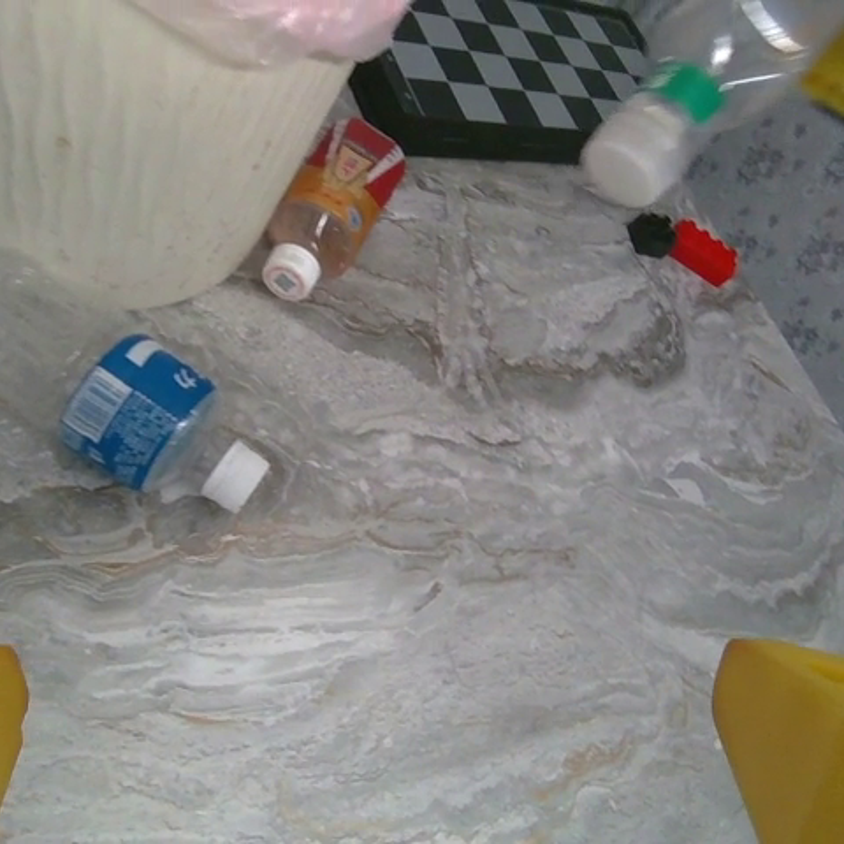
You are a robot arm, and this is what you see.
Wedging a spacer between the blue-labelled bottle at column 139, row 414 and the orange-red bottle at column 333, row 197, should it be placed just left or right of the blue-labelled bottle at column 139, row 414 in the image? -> right
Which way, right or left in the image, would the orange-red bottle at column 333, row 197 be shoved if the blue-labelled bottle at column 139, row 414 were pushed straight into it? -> right
